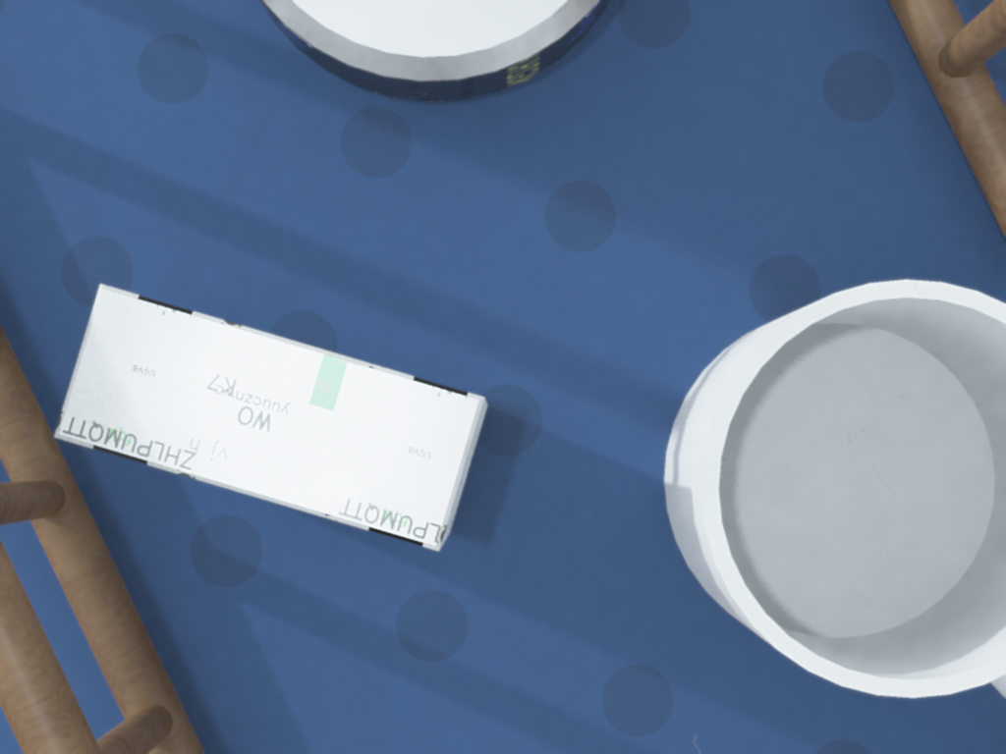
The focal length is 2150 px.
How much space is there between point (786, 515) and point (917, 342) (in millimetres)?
45

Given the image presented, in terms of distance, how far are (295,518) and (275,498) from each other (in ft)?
0.263

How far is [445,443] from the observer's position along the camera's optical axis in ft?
1.231

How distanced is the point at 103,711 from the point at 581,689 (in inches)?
3.96

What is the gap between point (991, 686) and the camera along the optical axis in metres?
0.453

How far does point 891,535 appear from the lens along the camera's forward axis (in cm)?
45.0

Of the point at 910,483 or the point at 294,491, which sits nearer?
the point at 294,491

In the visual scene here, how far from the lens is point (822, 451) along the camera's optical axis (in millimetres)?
451

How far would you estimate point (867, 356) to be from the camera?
45.1 cm

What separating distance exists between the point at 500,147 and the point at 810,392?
3.28 inches

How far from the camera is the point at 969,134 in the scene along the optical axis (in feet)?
1.461

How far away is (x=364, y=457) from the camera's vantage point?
0.375 metres

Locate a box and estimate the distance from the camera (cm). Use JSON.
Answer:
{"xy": [271, 417], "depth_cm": 37.5}

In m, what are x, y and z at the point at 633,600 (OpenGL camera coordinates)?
(0.027, -0.047, -0.454)

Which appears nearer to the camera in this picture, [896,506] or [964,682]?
[964,682]

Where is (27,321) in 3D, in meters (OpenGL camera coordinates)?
(-0.101, 0.012, -0.456)

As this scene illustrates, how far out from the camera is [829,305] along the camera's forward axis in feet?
1.220

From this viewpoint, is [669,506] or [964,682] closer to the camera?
[964,682]
